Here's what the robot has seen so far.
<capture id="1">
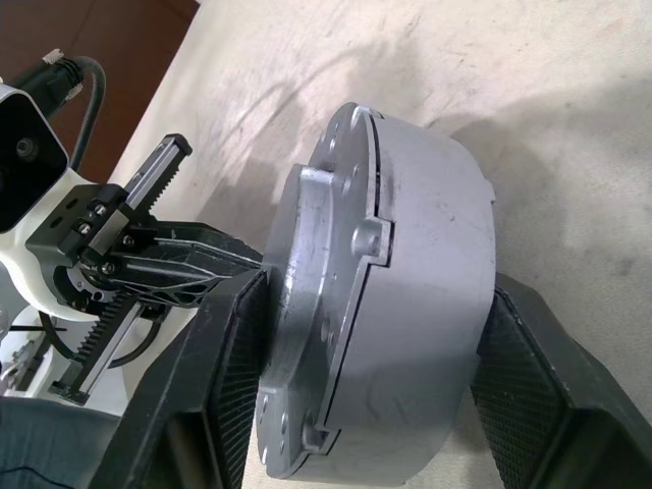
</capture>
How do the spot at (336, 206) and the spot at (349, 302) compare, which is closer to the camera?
spot at (349, 302)
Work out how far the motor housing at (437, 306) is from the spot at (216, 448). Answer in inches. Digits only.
1.7
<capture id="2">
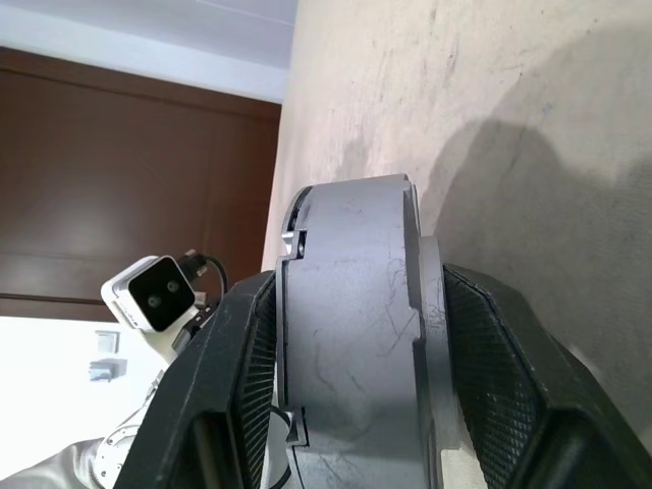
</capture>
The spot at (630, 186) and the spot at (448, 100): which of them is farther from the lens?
spot at (448, 100)
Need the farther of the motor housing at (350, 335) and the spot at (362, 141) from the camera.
spot at (362, 141)
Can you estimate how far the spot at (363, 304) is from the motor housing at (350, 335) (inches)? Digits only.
0.3
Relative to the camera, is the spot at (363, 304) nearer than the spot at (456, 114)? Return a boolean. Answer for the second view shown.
True
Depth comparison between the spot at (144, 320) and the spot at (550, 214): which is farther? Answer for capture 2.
spot at (144, 320)
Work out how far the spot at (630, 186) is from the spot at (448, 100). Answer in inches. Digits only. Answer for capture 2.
3.2
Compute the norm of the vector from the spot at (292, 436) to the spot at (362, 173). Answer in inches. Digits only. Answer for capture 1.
2.2
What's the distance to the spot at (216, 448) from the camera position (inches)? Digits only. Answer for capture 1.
2.5
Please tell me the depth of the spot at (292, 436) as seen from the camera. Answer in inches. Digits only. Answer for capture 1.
3.2
